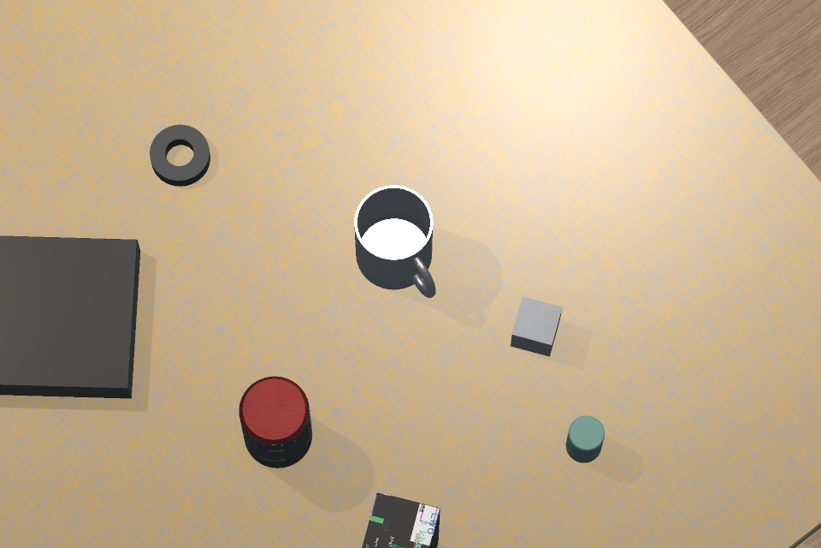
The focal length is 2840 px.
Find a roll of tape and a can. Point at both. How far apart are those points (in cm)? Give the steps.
Roll of tape: pixel (186, 170), depth ≈ 315.6 cm
Can: pixel (275, 421), depth ≈ 297.3 cm
Difference in the image plane ≈ 29.0 cm
Depth difference = 315.6 - 297.3 = 18.3 cm
Total distance = sqrt(difference in the image plane^2 + depth difference^2) = sqrt(29.0^2 + 18.3^2) = 34.3 cm
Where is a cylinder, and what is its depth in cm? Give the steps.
Position in the image: (585, 439)
Opposite edges: (568, 435), (602, 443)
Span in pixels = sqrt((602 - 568)^2 + (443 - 435)^2) = 35 px
Physical span ≈ 3.7 cm
Distance from the camera = focal length * physical span / span in pixels = 2840 * 3.7 / 35 = 300.2 cm
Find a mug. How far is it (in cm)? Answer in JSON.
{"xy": [395, 239], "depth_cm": 314.8}
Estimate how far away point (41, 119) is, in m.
3.195
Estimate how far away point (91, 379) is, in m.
3.059
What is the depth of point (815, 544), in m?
3.910
